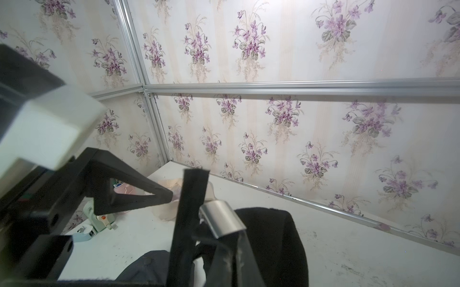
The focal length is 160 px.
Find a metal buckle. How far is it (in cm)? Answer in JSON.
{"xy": [221, 219], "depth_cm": 8.5}
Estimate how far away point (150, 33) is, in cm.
66.0
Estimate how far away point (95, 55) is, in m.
0.617
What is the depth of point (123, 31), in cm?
67.7
